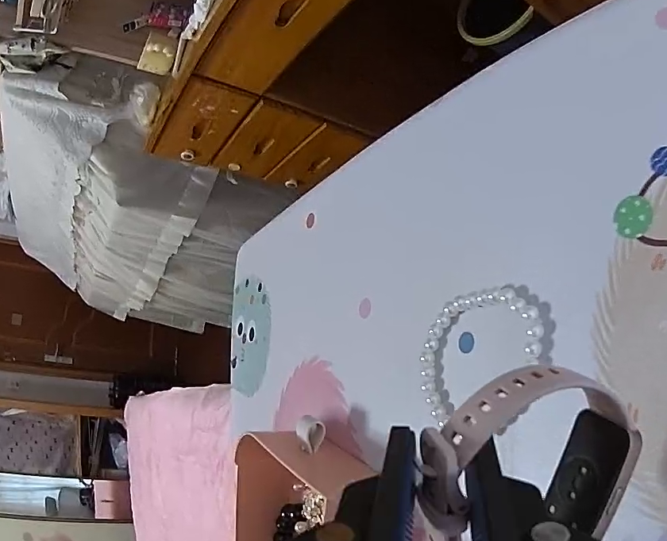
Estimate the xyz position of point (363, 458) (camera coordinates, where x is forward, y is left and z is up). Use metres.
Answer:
(0.281, -0.015, -0.114)

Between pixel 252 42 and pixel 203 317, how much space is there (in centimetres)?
156.1

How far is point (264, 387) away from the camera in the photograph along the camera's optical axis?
0.421m

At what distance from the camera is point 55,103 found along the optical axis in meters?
1.097

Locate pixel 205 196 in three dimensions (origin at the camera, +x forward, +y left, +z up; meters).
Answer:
(1.301, 0.358, 0.205)

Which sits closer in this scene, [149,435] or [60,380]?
[149,435]

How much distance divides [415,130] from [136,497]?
6.883ft

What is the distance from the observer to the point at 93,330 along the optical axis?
10.436 ft

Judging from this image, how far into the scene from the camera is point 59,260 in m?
2.044

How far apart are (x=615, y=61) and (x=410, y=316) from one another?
0.169 m

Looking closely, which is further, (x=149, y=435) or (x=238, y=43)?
(x=149, y=435)

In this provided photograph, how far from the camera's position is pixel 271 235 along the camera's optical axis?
0.456 meters

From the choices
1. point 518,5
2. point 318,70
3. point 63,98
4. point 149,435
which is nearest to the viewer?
point 518,5

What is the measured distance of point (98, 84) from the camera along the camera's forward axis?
45.11 inches

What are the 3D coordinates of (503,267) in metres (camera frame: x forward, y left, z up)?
(0.212, -0.077, 0.002)

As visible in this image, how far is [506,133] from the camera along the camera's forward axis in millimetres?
224

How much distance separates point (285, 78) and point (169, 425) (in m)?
0.922

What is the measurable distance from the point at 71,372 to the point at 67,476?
0.782m

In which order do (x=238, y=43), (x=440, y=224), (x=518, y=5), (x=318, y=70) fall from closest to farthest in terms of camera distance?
(x=440, y=224) < (x=238, y=43) < (x=518, y=5) < (x=318, y=70)

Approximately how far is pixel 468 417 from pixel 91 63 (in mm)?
1381

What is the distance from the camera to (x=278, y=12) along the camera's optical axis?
0.702 m

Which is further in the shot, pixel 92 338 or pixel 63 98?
pixel 92 338

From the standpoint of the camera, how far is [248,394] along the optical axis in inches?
17.74
